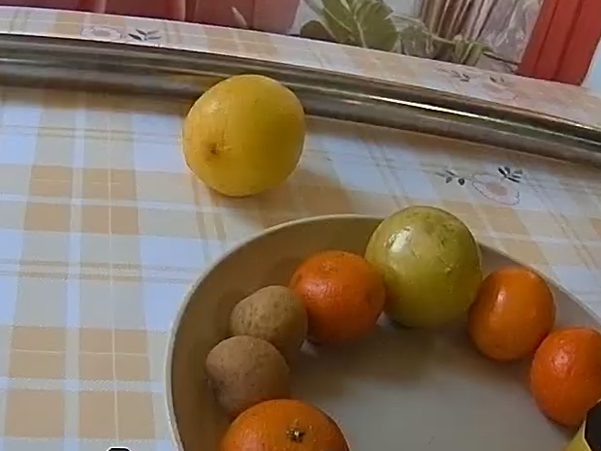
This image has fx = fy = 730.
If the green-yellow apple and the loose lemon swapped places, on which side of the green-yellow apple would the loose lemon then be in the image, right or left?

right

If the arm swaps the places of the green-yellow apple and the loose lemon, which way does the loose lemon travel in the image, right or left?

right

